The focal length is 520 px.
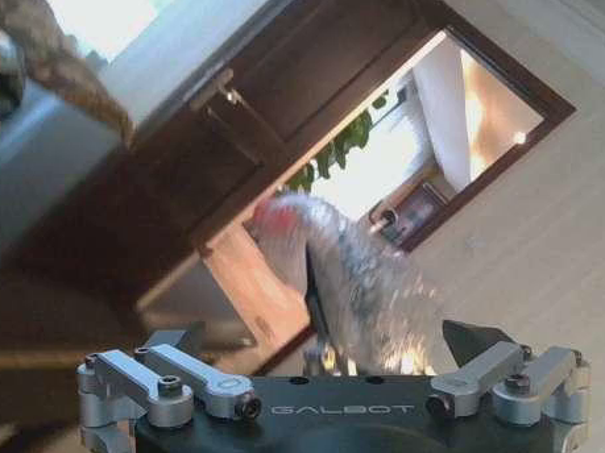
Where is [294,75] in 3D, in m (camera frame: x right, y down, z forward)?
(-0.037, -0.678, 2.313)

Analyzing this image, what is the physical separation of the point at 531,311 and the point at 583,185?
588 millimetres

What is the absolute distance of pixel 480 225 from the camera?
7.518ft

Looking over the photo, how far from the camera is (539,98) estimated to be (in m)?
2.348

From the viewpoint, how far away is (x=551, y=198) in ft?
7.329

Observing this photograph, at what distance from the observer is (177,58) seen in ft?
7.126

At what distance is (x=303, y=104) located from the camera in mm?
2429

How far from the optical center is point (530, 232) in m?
2.224

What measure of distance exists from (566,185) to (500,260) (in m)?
0.432

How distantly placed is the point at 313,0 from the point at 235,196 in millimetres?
982

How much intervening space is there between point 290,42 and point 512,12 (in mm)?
1129

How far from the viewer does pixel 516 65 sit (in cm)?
241.3

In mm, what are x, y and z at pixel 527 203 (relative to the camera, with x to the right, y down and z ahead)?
(978, -101, 2254)

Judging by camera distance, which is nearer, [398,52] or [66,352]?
[66,352]

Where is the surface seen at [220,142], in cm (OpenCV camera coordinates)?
(-37.0, -37.8, 233.3)

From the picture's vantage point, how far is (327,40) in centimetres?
229.0

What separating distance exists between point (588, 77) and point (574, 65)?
8.5cm

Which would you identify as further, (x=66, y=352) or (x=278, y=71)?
(x=278, y=71)

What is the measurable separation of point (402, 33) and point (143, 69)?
4.028 feet

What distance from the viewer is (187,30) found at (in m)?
2.165

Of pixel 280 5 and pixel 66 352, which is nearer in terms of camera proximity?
pixel 66 352
